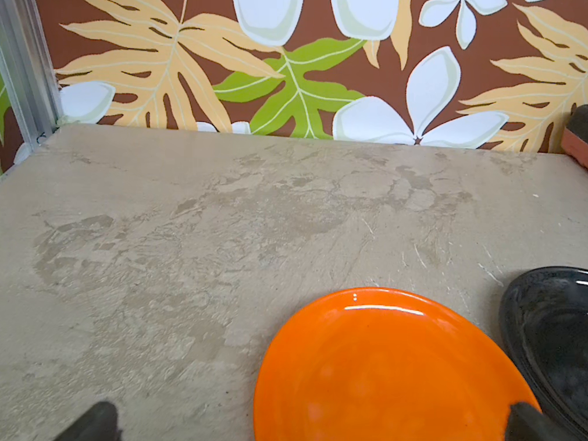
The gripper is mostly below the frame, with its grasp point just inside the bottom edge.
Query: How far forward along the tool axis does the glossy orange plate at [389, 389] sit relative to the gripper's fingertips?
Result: 9.1 cm
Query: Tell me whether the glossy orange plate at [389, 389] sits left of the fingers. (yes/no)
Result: no
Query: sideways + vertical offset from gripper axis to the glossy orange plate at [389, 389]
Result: 4.4 cm right and 9.9 cm down
